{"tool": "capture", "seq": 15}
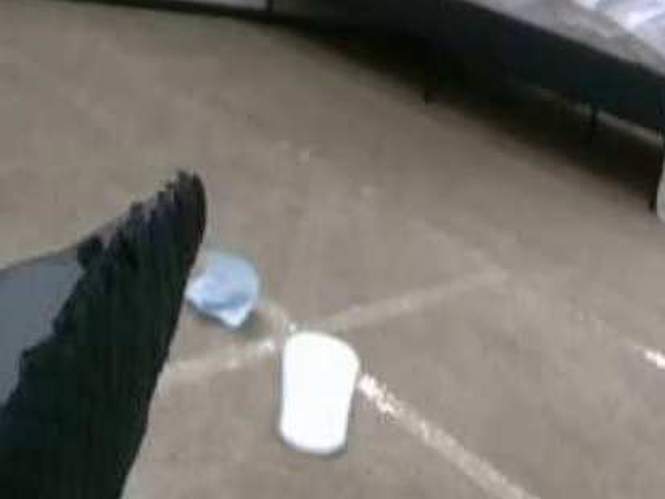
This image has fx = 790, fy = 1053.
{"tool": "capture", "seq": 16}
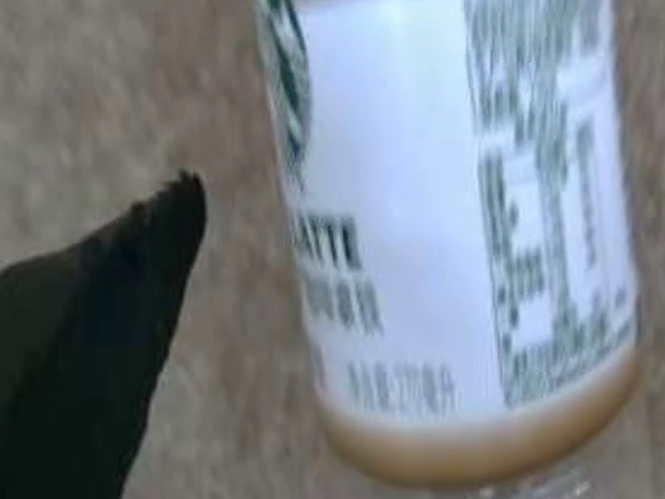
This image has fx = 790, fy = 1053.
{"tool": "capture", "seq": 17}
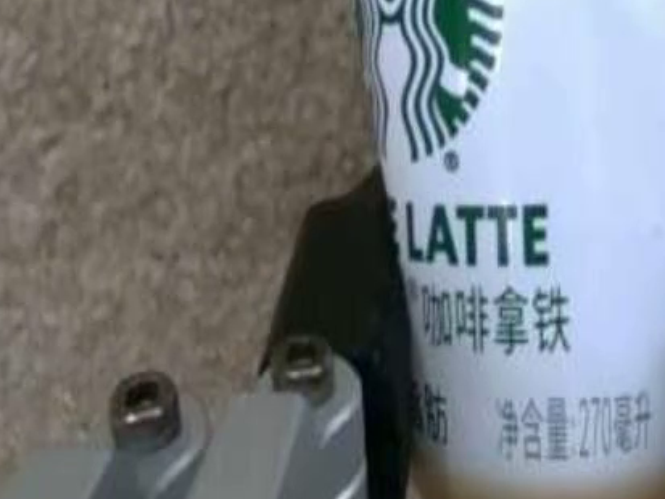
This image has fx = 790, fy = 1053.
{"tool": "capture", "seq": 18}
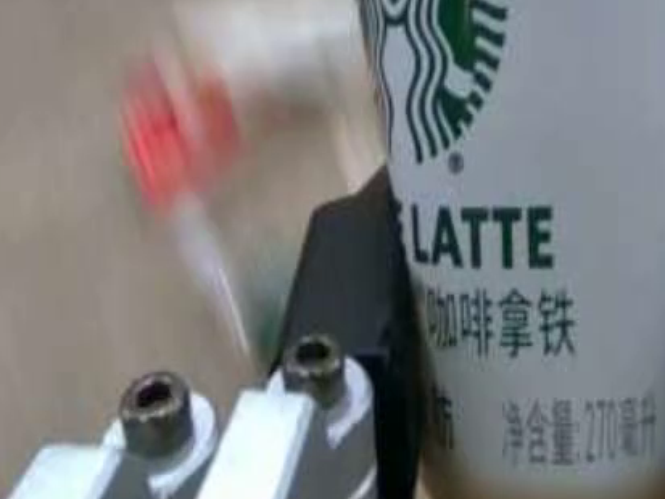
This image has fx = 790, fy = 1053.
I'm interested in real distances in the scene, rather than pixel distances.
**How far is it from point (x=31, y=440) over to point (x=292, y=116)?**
about 32 cm

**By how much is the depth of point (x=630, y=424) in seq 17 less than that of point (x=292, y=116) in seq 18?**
70 cm

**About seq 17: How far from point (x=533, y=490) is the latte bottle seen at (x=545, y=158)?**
about 3 cm

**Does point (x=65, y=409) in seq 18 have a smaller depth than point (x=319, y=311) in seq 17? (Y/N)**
N

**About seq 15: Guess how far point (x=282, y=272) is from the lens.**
about 141 cm

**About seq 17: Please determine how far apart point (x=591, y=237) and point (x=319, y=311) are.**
about 3 cm

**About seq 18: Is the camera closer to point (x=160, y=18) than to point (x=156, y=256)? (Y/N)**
N

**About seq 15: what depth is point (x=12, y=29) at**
about 248 cm

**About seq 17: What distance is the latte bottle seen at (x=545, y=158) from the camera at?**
about 9 cm

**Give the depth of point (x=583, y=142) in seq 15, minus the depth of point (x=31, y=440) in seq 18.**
246 cm

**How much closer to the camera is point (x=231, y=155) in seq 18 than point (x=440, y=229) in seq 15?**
102 cm

